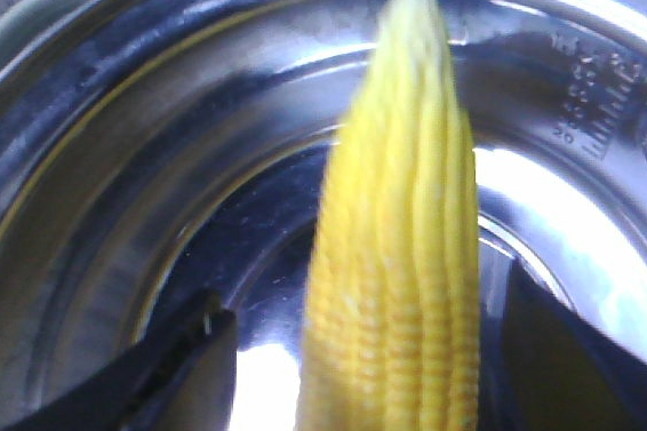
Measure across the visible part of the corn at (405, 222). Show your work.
Real span ≈ 3.6 cm
Edge pixels: (319, 220), (475, 224)
Span in the image = √((475 − 319)² + (224 − 220)²) = 156 px
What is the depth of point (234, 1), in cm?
15.7
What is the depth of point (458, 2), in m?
0.153
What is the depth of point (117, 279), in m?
0.175
